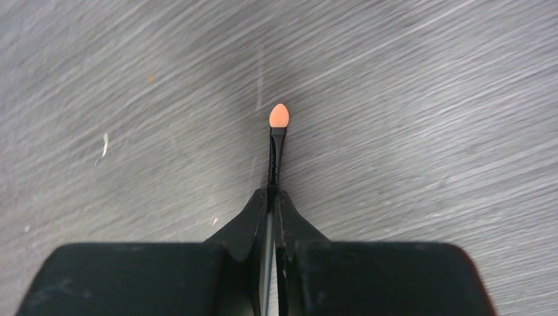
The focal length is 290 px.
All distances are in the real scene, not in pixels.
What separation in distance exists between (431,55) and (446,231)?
88 millimetres

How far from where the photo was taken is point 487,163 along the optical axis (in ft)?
0.432

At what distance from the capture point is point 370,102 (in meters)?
0.129

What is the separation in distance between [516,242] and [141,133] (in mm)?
200

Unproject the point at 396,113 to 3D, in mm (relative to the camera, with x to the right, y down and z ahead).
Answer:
(55, -22, 129)

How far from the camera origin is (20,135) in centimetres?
15.7

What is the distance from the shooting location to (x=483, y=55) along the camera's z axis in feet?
0.384

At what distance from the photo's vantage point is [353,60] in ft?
0.407

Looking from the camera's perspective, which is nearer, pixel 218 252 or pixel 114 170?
pixel 218 252

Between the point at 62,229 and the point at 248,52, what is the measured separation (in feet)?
0.524

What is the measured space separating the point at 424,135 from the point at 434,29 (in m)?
0.045

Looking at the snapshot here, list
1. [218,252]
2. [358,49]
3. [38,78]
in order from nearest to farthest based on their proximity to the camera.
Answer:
[218,252] → [358,49] → [38,78]

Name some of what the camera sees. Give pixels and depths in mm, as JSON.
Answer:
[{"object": "thin black applicator", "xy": [275, 155], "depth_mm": 141}]

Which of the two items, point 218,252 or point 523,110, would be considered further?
point 523,110

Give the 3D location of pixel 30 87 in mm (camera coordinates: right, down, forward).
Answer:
(-128, -38, 147)

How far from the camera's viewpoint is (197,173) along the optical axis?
0.498ft

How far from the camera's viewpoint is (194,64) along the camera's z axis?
5.23 inches

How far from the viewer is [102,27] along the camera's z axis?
132 mm
